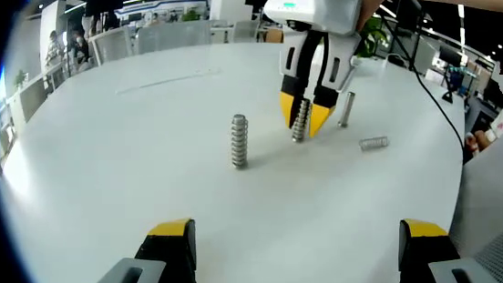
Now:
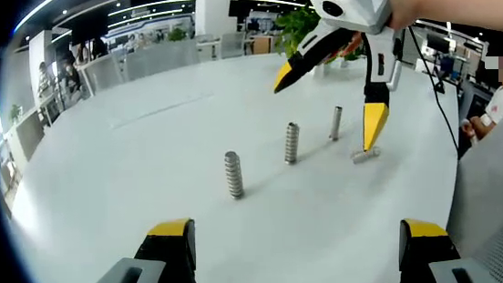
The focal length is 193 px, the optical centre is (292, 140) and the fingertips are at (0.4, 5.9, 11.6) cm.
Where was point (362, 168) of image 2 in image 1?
[369, 156]
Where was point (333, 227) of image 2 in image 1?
[337, 210]
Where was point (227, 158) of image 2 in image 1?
[235, 120]
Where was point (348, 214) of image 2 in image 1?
[354, 198]
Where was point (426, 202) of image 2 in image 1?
[431, 198]
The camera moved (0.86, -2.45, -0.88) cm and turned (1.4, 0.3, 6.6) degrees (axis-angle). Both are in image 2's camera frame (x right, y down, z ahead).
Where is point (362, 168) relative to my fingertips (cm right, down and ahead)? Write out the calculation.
Match in image 1: (369, 156)
Lens distortion: too large to triangulate
Depth by eye ~ 26.2 cm
Right of the camera ~ 9.9 cm
Down from the camera ~ 4.1 cm
From the fingertips = (right, down, depth) - fingertips = (9.9, 4.1, 26.2) - (0.4, 5.9, 11.6) = (9.5, -1.8, 14.6) cm
Is that point where the fingertips would close? no
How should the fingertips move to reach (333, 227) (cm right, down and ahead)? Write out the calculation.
Match in image 1: (337, 210)
Lens distortion: too large to triangulate
Depth by eye ~ 18.0 cm
Right of the camera ~ 4.1 cm
Down from the camera ~ 9.0 cm
From the fingertips = (right, down, depth) - fingertips = (4.1, 9.0, 18.0) - (0.4, 5.9, 11.6) = (3.7, 3.1, 6.4) cm
Is that point where the fingertips would close? no
